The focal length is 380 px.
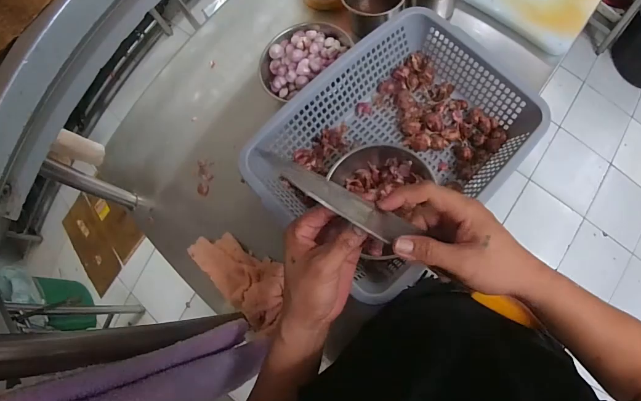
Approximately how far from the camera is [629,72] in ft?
3.994

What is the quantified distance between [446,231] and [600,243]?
130.8 centimetres

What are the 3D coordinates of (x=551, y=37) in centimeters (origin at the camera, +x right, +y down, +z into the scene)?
(43.8, -33.2, 59.4)

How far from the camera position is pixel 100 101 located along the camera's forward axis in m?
1.693

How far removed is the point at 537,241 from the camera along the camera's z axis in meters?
1.281

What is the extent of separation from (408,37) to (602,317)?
53.0cm

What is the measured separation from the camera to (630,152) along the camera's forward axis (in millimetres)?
1220

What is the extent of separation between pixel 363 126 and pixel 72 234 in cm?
173.6

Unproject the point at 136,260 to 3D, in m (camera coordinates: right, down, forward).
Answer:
(-0.857, 0.262, 1.565)

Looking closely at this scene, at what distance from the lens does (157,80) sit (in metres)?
0.756

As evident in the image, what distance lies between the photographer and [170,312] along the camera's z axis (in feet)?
4.904

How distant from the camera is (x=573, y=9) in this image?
58.6 cm

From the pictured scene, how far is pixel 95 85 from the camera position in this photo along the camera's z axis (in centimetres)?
153.5

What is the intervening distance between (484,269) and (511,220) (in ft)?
3.913

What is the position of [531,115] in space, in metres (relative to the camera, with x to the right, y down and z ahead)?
(0.316, -0.133, 0.500)

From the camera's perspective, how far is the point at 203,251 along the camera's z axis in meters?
0.649

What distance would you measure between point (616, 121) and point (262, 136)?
1.564 metres

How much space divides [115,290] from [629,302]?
226.7 cm
